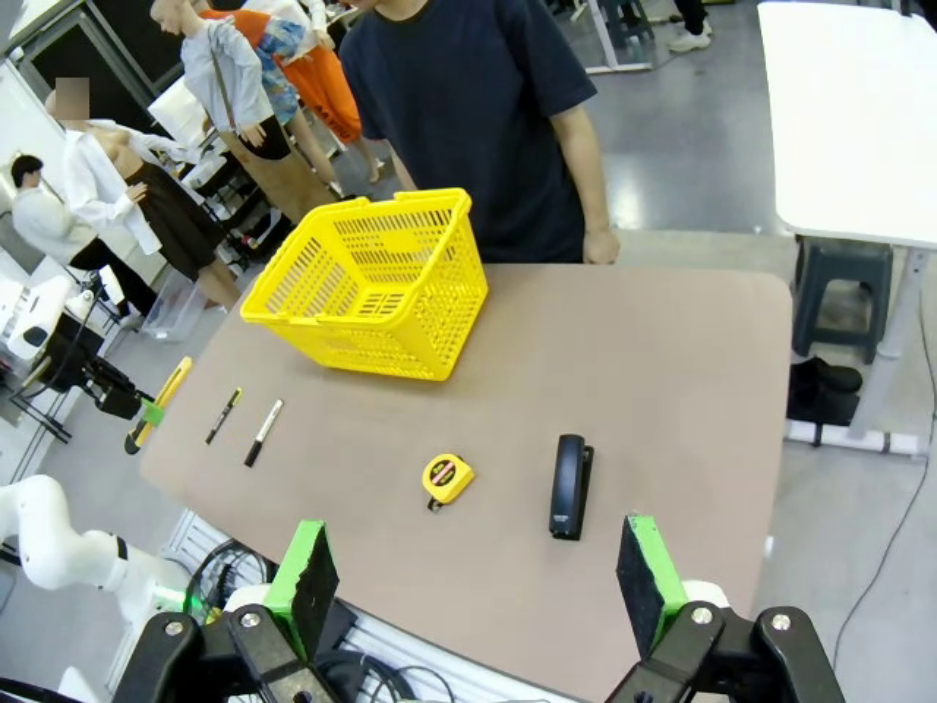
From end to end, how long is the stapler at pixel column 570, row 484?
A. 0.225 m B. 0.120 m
B
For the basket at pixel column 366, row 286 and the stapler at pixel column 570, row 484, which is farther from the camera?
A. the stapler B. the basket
B
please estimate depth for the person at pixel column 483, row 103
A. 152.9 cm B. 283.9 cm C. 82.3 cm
C
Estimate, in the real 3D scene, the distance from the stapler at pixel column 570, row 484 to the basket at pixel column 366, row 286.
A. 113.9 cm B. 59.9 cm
B
